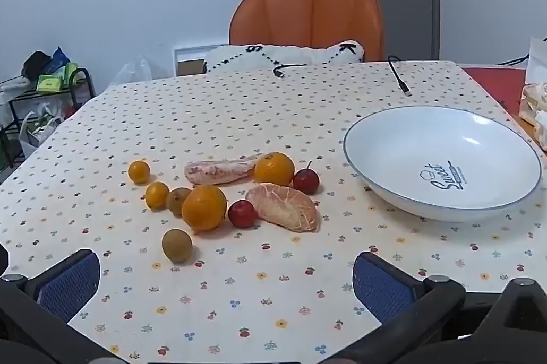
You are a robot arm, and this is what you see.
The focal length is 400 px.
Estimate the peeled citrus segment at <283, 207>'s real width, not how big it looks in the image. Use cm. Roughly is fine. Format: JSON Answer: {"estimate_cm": 4}
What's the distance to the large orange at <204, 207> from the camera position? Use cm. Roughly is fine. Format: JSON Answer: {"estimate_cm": 34}
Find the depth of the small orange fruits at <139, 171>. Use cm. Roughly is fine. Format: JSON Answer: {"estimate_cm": 44}
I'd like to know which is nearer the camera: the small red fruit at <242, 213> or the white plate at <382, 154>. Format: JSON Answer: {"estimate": "small red fruit"}
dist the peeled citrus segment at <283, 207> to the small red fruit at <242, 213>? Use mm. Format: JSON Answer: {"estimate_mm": 36}
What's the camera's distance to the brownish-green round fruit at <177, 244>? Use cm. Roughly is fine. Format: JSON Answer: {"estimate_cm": 32}
